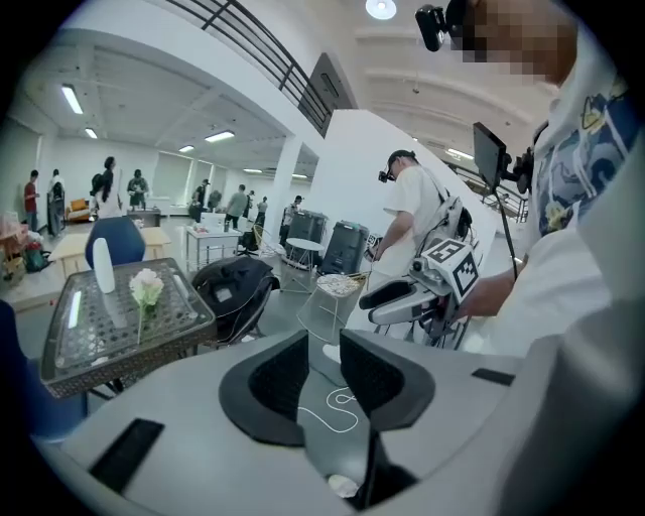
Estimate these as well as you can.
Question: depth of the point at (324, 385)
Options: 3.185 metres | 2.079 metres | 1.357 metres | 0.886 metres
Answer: 0.886 metres

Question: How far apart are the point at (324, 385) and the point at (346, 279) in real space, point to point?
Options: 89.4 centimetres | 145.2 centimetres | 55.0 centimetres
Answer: 89.4 centimetres

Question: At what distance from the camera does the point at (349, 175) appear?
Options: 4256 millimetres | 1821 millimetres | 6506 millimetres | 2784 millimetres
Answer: 2784 millimetres

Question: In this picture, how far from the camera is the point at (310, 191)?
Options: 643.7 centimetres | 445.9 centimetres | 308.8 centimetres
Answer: 308.8 centimetres

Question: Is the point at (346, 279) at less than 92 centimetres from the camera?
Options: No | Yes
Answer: No

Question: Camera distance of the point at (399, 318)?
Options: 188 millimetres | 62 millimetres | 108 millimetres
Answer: 188 millimetres

